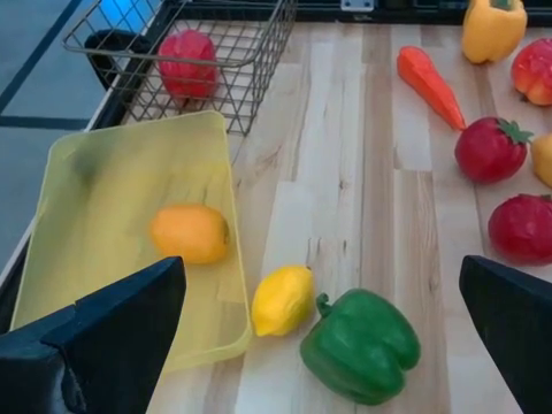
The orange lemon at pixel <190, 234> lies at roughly 34.6cm from the camera.
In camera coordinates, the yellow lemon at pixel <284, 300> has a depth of 31.1cm.
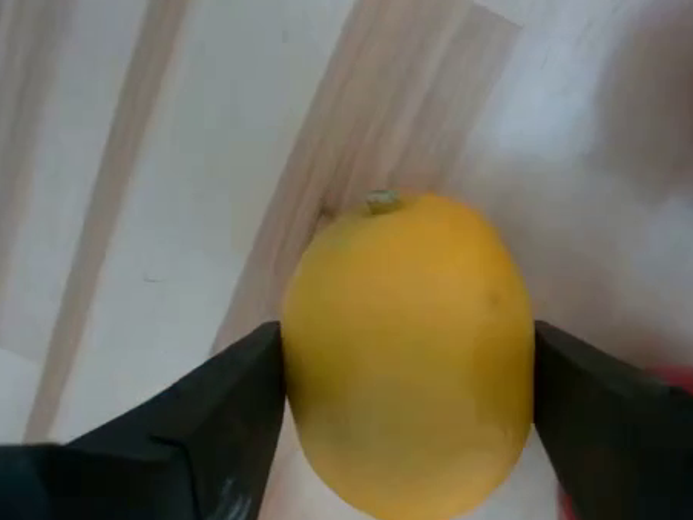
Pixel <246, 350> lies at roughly 8.8cm from the camera.
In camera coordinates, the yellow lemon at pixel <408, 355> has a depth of 8.6cm.
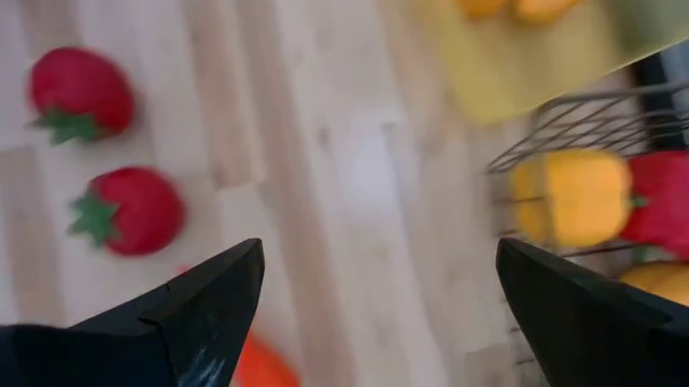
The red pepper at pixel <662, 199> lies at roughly 25.5cm from the camera.
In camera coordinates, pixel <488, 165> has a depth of 31.9cm.
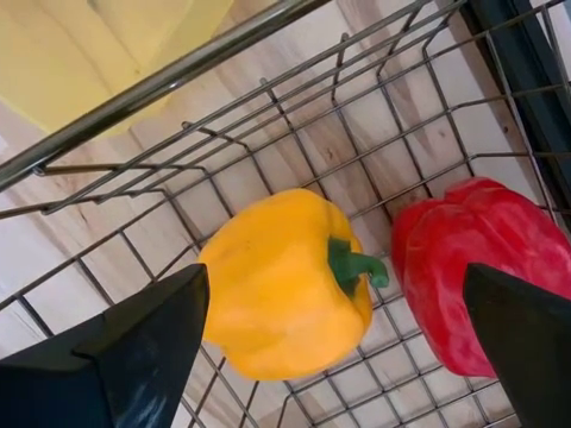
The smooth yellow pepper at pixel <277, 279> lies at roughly 13.8cm from the camera.
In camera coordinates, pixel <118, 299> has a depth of 22.5cm.
